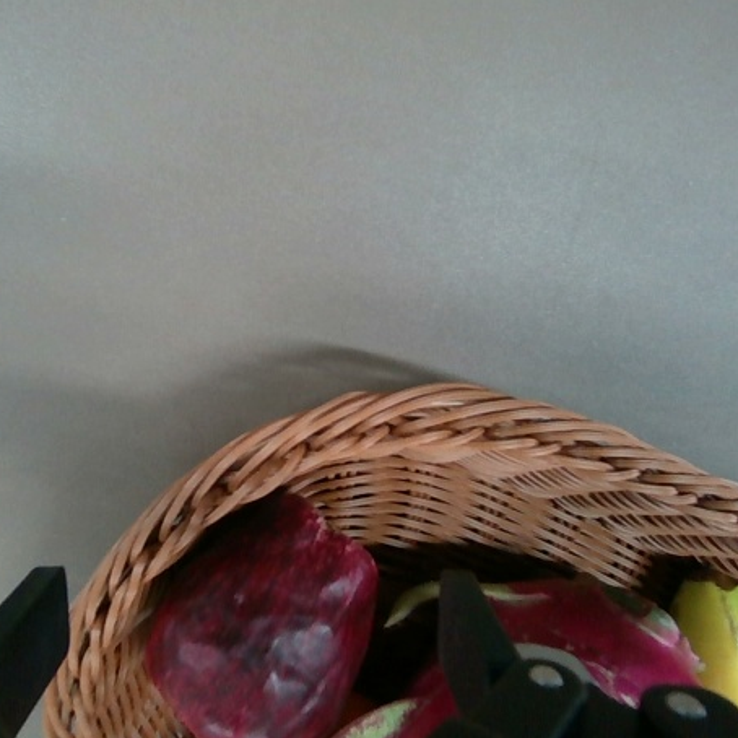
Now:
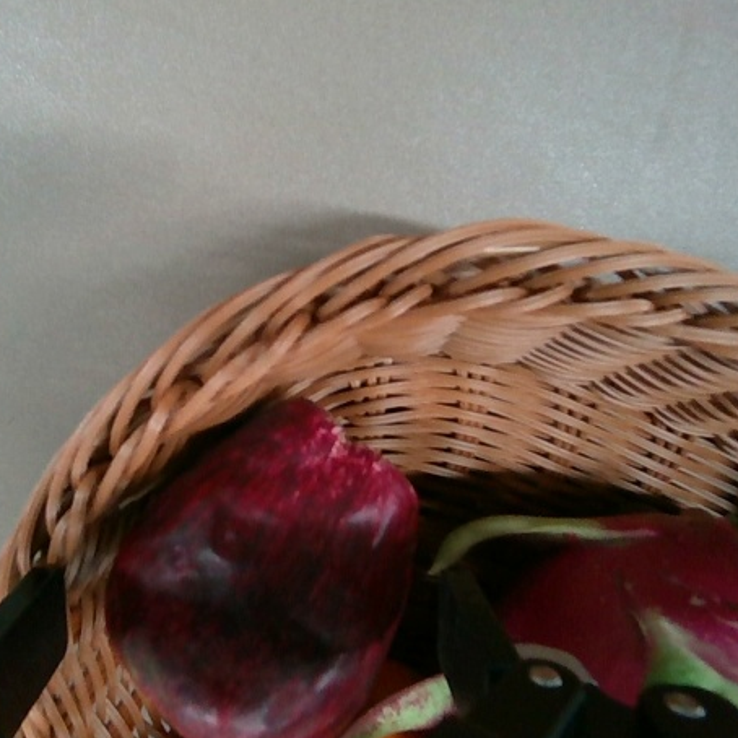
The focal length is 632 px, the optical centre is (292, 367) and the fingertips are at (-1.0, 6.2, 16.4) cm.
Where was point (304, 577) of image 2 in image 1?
[296, 629]
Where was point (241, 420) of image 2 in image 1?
[250, 509]
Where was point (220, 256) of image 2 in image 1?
[228, 376]
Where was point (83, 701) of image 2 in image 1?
[117, 724]
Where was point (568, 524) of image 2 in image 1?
[487, 588]
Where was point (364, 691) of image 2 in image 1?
[337, 715]
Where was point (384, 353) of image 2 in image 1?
[354, 457]
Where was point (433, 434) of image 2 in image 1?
[389, 514]
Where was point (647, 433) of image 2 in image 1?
[551, 514]
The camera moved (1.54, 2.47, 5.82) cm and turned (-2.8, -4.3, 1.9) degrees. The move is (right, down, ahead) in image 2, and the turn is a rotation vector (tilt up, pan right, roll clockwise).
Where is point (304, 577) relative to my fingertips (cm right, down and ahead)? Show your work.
Same point in image 1: (296, 629)
Lens distortion: small
With the camera's turn undone = (296, 629) rotated by (2.8, 4.3, -1.9) degrees = (351, 593)
Parallax in x = 351 - 304 = 47 px
Pixels from centre = 351 - 292 = 59 px
Depth = (focal length × move right - pixels from centre × move ahead) / parallax = (632 × 1.54 - 59 × 5.82) / 47 = (973.28 - 343.38) / 47 = 629.9 / 47 = 13.4 cm
Right of the camera = (x - centre x) × depth / focal length = (304 - 292) × 13.4 / 632 = 0.3 cm
Down from the camera = (y - centre y) × depth / focal length = (577 - 367) × 13.4 / 632 = 4.5 cm
From the fingertips = (right, down, depth) - fingertips = (0.3, 4.5, 13.4) - (-1.0, 6.2, 16.4) = (1.3, -1.7, -3.0) cm
Between the fingers? no
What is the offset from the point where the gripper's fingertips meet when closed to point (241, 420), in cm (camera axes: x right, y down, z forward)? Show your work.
Same point in image 1: (250, 509)
Lens distortion: small
With the camera's turn undone = (250, 509) rotated by (2.8, 4.3, -1.9) degrees = (302, 477)
Parallax in x = 302 - 241 = 61 px
Pixels from centre = 302 - 292 = 10 px
Depth = (focal length × move right - pixels from centre × move ahead) / parallax = (632 × 1.54 - 10 × 5.82) / 61 = (973.28 - 58.2) / 61 = 915.08 / 61 = 15.0 cm
Right of the camera = (x - centre x) × depth / focal length = (241 - 292) × 15.0 / 632 = -1.2 cm
Down from the camera = (y - centre y) × depth / focal length = (420 - 367) × 15.0 / 632 = 1.3 cm
From the fingertips = (right, down, depth) - fingertips = (-1.2, 1.3, 15.0) - (-1.0, 6.2, 16.4) = (-0.2, -4.9, -1.4) cm
Between the fingers? no
